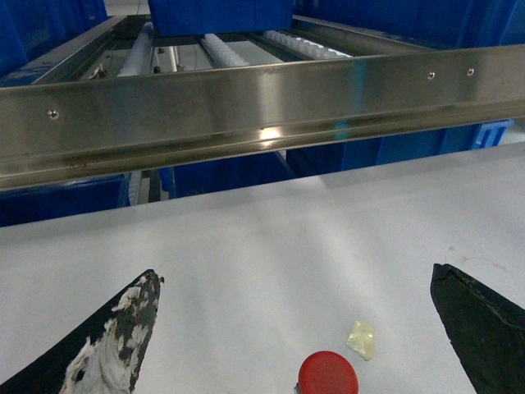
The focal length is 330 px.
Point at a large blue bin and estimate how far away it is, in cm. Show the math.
Location: (175, 16)
Endpoints: (152, 18), (291, 18)
Size in the image = 291 − 152 = 139 px
Actual size ≈ 32.4 cm
Depth = focal length × actual size ÷ size in the image = 330 × 32.4 ÷ 139 = 76.9 cm
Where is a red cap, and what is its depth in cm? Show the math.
Location: (325, 373)
Endpoints: (299, 372), (354, 372)
Size in the image = 354 − 299 = 55 px
Actual size ≈ 3.5 cm
Depth = focal length × actual size ÷ size in the image = 330 × 3.5 ÷ 55 = 21.0 cm
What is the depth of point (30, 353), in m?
0.295
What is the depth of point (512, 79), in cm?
42.3
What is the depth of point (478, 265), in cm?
37.7
